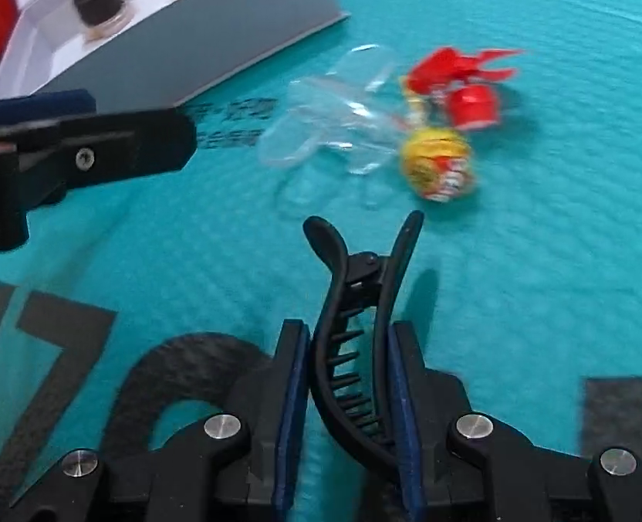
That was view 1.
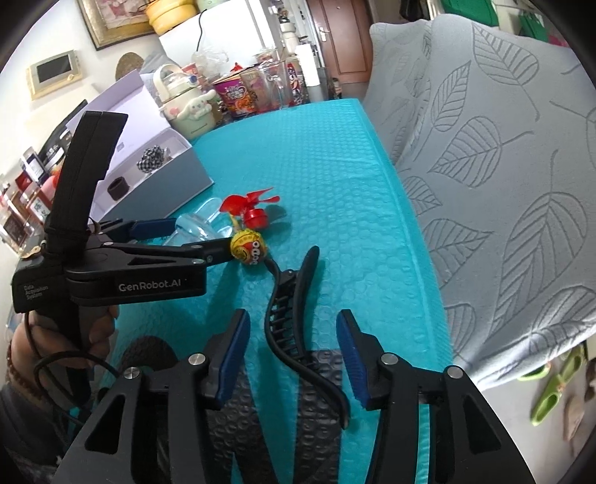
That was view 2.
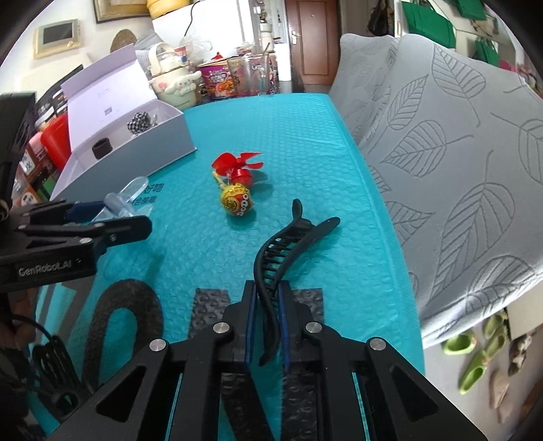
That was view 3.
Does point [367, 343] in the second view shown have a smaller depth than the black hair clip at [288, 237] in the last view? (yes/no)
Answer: yes
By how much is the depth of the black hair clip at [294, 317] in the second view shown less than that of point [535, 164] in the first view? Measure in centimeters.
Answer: 3.8 cm
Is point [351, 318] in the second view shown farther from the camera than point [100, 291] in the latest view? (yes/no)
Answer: no
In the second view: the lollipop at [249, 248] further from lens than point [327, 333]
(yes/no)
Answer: yes
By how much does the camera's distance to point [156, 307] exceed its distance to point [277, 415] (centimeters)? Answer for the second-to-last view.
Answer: 6.7 cm
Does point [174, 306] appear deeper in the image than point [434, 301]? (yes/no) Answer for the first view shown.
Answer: yes
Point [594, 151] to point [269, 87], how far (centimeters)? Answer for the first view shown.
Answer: 16.1 cm
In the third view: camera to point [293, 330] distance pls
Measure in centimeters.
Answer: 7.6 cm
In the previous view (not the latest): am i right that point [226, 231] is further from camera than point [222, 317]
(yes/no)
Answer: yes
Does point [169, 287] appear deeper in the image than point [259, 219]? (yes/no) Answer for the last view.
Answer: no
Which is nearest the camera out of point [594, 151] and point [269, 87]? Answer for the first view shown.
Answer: point [594, 151]
